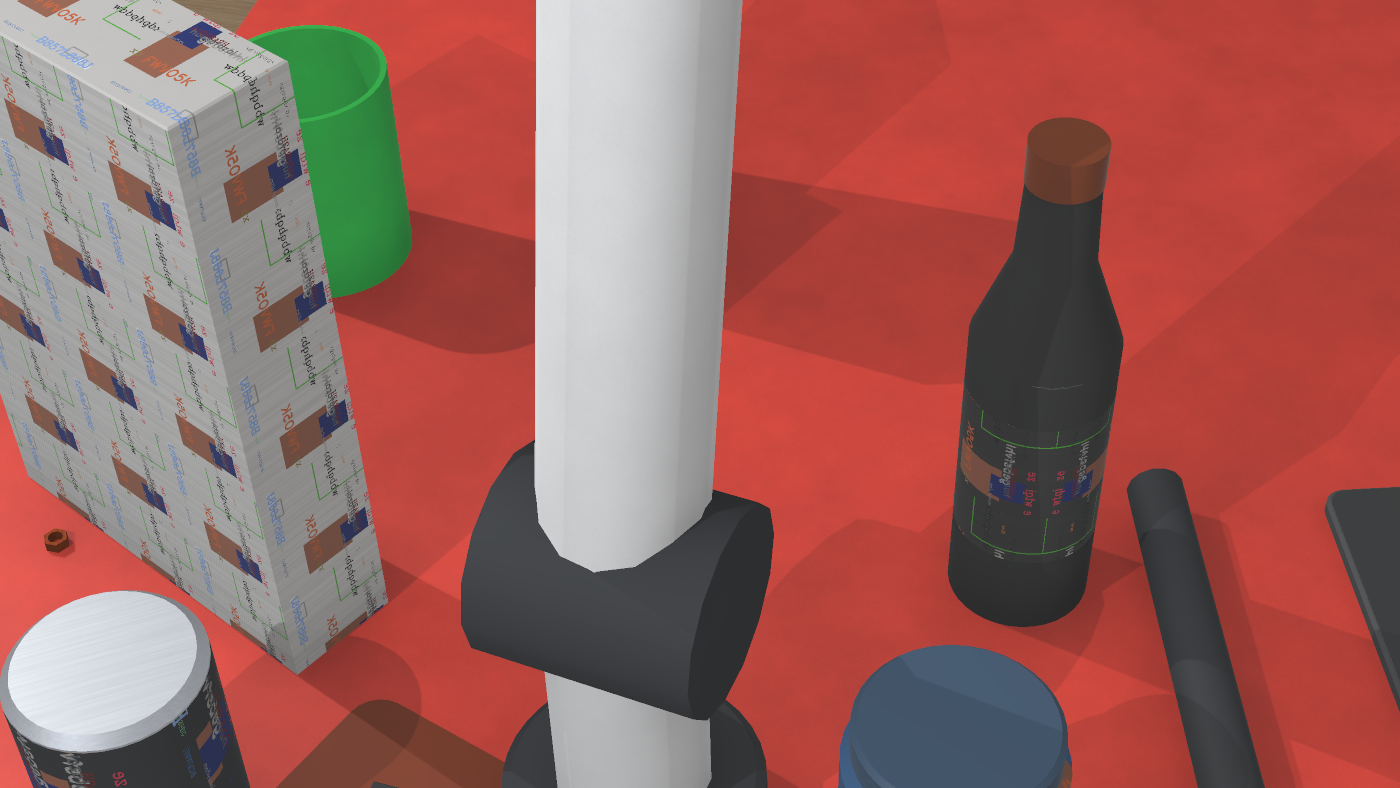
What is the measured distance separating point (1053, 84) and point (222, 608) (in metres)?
0.565

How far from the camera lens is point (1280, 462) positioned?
0.953 metres

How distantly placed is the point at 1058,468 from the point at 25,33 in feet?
1.372

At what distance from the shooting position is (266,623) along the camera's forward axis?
2.833ft

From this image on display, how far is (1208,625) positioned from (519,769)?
0.287 meters

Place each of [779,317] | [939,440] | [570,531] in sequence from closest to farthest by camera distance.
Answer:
[570,531] → [939,440] → [779,317]

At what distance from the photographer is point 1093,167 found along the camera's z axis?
74.0cm

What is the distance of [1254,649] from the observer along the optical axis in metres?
0.872

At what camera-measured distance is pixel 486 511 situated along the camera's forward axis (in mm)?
695

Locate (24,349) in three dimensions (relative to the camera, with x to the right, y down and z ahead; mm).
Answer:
(-285, -19, 878)

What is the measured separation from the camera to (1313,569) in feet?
2.967

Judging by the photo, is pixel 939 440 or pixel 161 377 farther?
pixel 939 440

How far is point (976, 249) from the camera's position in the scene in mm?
1071

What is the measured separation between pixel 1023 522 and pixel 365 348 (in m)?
0.356

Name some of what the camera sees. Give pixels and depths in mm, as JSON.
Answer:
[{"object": "box", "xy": [179, 315], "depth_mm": 755}]

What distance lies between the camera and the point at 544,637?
691 mm

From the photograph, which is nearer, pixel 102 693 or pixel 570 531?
pixel 570 531

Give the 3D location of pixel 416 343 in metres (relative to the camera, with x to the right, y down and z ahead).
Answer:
(-0.140, -0.025, 1.027)
